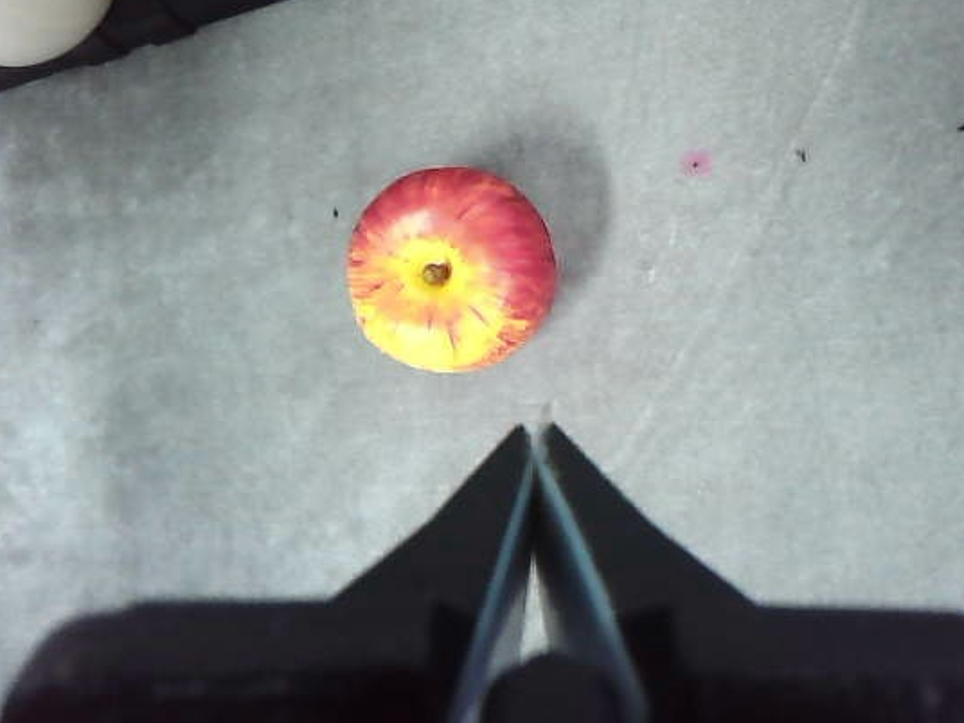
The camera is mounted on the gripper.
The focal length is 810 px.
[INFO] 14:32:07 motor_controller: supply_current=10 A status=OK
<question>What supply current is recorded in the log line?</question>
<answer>The recorded supply current is 10 A.</answer>
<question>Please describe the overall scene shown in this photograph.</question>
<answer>A red and yellow apple rests on a pale grey surface, casting a soft shadow. The dark, pointed jaws of a gripper extend into view from the bottom edge. Part of a rounded, whitish object and a dark structure appear in the upper left corner.</answer>
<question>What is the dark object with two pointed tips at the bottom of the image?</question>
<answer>The jaws of a gripper</answer>
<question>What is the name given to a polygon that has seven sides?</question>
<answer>A heptagon</answer>
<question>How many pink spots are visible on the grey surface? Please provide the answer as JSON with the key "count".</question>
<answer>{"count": 1}</answer>
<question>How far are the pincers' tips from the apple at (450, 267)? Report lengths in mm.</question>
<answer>148</answer>
